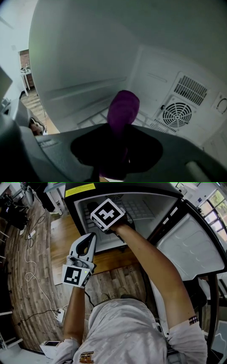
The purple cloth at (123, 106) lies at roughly 0.108 m from the camera.
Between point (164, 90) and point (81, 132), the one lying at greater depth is point (164, 90).
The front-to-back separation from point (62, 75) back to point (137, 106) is 0.049 m.
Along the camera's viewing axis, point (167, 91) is 0.136 m out.
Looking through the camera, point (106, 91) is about 0.145 m away.
